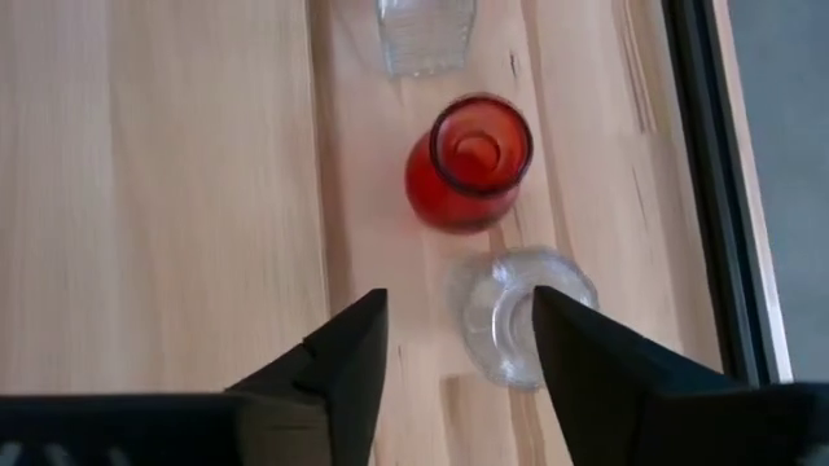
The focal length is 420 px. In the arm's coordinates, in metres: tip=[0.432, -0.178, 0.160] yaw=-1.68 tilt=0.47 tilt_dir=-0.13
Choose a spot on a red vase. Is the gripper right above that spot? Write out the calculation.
Red vase: pixel (470, 157)
Where the gripper would land: (436, 290)
Gap right in the picture: about 0.010 m
Gap up in the picture: about 0.058 m
Picture right, in the arm's axes = (cos(yaw), sin(yaw)) = (cos(-1.68), sin(-1.68)) = (-0.109, -0.994)
Picture up, in the arm's axes = (-sin(yaw), cos(yaw)) = (0.994, -0.109)
Move = gap right * picture right + gap up * picture up = 0.010 * (-0.109, -0.994) + 0.058 * (0.994, -0.109) = (0.057, -0.016) m
New position = tip + move = (0.432, -0.178) + (0.057, -0.016) = (0.489, -0.194) m
Distance to move = sqrt(0.057^2 + (-0.016)^2) = 0.059 m
Lined up (within 0.02 m)? 0.059 >= 0.02, so no
